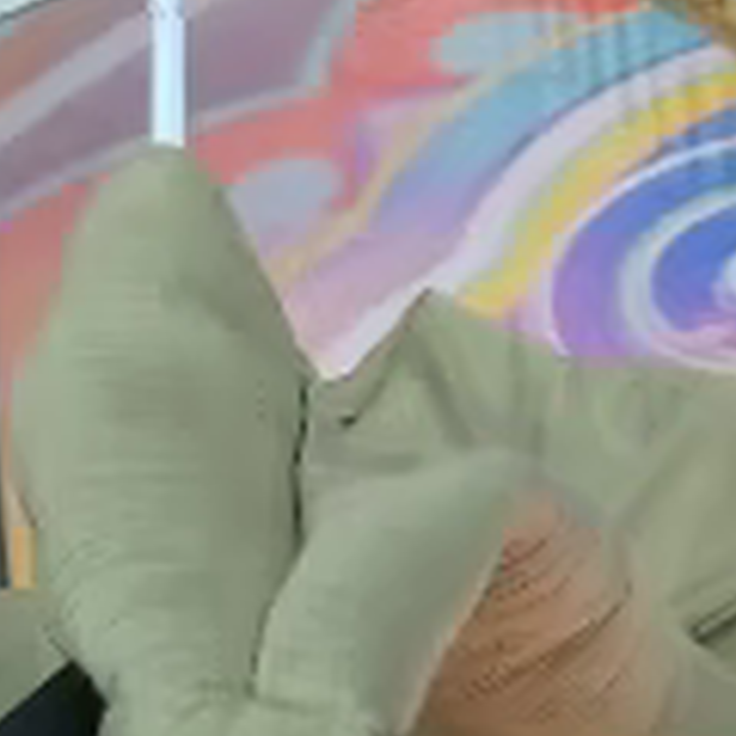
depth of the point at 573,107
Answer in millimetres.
about 765 millimetres
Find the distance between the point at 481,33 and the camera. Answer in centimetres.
about 86.0 centimetres
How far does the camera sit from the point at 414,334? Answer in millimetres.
about 606 millimetres
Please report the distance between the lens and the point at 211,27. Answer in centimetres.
about 96.6 centimetres
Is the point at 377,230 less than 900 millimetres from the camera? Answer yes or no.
yes
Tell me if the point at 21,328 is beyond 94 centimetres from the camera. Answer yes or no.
no
